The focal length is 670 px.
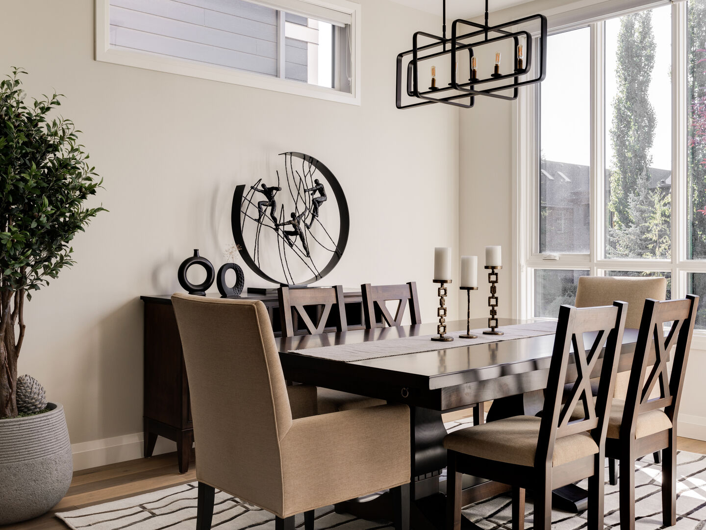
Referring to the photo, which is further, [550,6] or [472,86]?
[550,6]

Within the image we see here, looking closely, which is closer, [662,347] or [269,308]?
[662,347]

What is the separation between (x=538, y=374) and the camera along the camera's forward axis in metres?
2.24

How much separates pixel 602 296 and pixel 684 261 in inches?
37.1

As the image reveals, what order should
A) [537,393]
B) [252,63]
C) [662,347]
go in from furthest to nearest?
[252,63]
[537,393]
[662,347]

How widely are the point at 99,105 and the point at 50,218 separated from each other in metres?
0.99

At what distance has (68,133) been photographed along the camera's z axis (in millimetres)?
3400

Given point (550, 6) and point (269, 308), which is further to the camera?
point (550, 6)

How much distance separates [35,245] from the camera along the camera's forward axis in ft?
8.83

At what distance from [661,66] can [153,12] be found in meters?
3.06

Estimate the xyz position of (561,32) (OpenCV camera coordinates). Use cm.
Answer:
(148, -165, 469)

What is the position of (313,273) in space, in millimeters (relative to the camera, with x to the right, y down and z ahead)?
(-255, 52, 4332)

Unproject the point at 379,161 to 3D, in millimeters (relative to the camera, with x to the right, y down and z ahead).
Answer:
(191, -735, 4747)

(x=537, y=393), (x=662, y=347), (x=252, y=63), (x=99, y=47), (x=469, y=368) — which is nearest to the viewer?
(x=469, y=368)

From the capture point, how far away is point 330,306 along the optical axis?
128 inches

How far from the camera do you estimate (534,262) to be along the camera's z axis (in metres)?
4.85

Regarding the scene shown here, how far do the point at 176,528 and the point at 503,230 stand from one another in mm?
3234

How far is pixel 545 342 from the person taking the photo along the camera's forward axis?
2.68 m

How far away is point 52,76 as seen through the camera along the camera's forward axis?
332 centimetres

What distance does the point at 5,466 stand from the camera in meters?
2.65

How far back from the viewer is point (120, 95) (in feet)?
11.6

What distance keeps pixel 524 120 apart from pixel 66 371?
347cm

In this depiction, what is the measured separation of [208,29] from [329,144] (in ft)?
3.43
